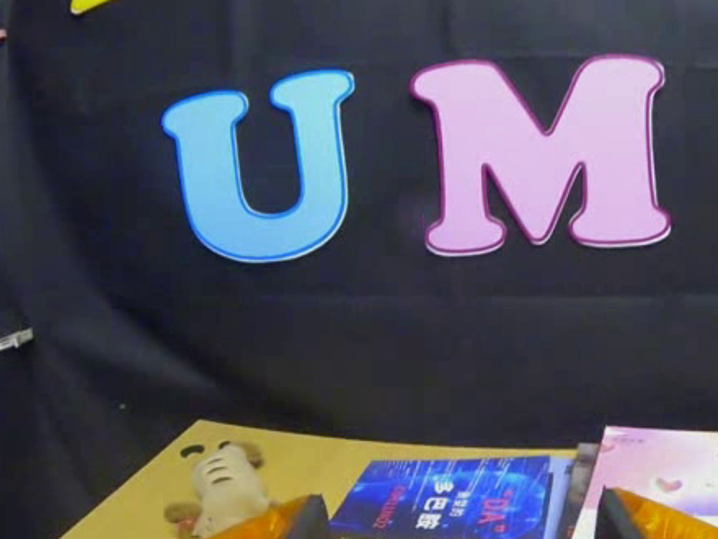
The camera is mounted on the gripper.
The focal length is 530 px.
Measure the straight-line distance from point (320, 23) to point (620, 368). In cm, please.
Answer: 77.2 cm
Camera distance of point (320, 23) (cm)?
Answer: 75.9 cm
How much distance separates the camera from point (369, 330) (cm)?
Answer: 84.1 cm
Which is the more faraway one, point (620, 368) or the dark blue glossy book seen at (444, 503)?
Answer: point (620, 368)
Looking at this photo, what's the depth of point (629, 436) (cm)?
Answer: 55.0 cm
